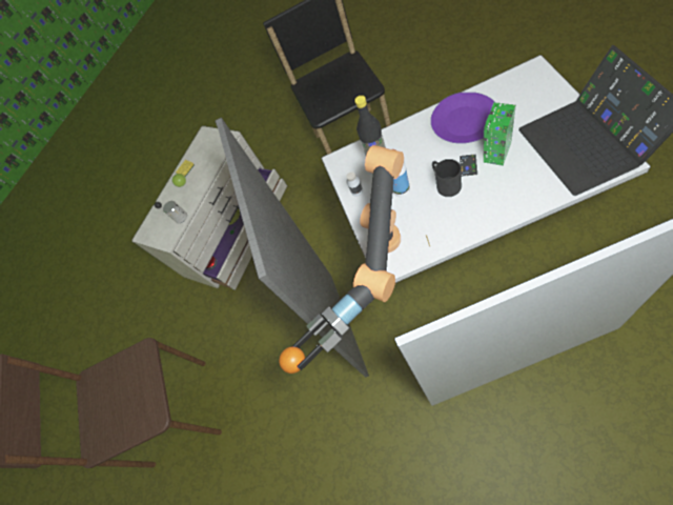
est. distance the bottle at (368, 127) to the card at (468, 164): 0.4m.
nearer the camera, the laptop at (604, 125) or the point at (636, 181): The laptop at (604, 125).
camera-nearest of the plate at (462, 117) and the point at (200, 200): The plate at (462, 117).
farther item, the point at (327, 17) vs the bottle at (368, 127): The point at (327, 17).
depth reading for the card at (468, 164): 1.4m.
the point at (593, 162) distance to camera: 1.3m.
